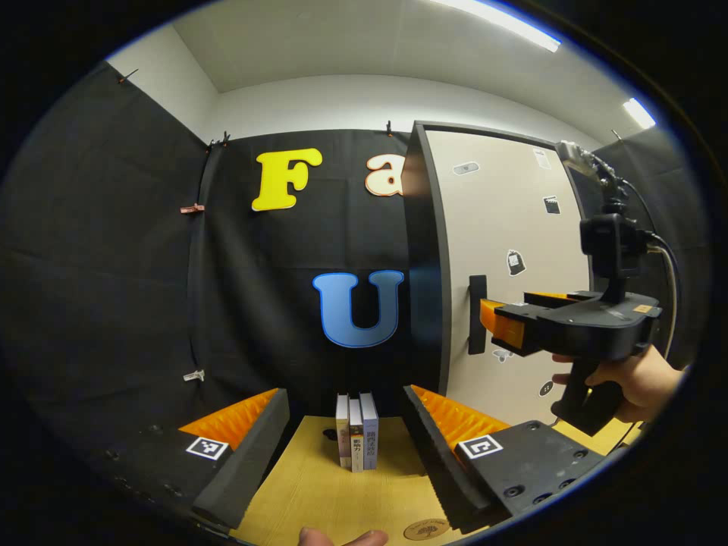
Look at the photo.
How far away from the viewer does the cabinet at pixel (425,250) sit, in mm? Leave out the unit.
493
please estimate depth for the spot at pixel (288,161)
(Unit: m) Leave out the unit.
0.866
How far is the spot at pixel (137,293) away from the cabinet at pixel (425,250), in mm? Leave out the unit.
799
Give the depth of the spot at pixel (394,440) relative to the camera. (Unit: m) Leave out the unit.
0.633
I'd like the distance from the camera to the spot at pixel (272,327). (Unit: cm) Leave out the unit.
80.9
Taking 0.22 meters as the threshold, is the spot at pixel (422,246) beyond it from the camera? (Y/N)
Y
